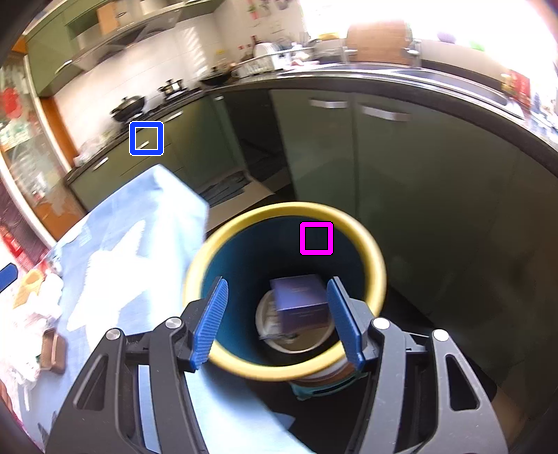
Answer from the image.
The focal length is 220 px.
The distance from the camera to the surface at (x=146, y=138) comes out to 1245 mm.
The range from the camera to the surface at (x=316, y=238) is 310 mm.
